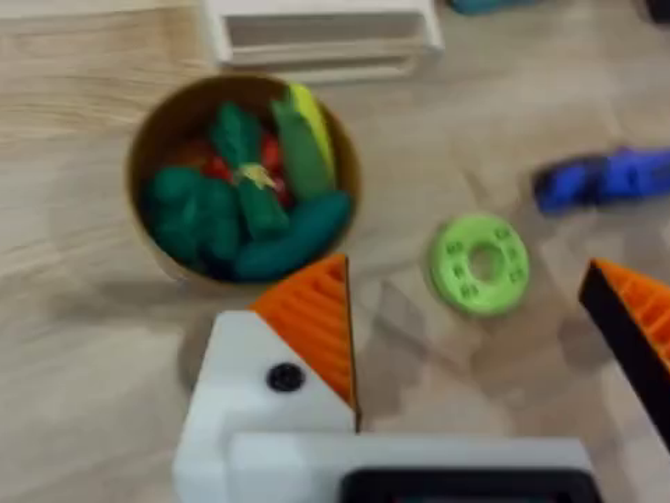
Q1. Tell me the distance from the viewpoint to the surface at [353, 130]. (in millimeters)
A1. 439

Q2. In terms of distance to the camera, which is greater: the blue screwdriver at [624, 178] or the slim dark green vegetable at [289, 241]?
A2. blue screwdriver

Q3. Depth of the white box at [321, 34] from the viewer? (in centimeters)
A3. 40.1

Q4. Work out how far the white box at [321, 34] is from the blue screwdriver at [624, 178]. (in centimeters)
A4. 30.6

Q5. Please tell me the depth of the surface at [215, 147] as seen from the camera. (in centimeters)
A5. 34.5

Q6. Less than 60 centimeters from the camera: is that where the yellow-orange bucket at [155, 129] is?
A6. yes

